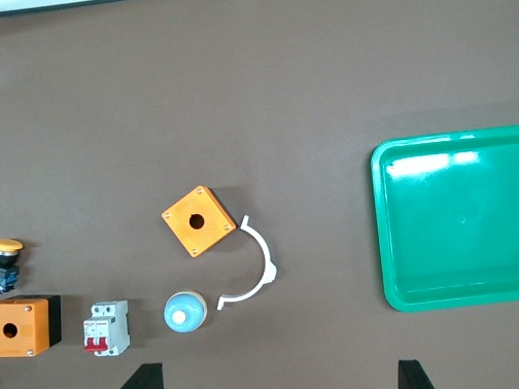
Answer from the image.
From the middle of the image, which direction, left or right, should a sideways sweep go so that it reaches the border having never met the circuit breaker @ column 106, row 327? Right.
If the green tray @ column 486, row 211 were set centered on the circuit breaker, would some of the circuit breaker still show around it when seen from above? No.
